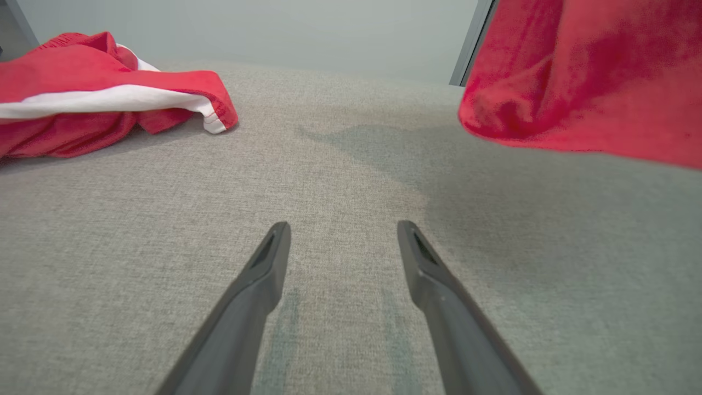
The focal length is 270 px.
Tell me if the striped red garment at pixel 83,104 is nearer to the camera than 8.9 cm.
no
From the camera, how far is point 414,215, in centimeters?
I'd estimate 17.1 cm.
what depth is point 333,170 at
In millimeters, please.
Maybe 193 mm.
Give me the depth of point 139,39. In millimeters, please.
It's 574 mm away.
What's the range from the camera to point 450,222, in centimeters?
About 17.0 cm from the camera.
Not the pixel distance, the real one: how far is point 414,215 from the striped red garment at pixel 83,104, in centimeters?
The distance is about 22.0 cm.
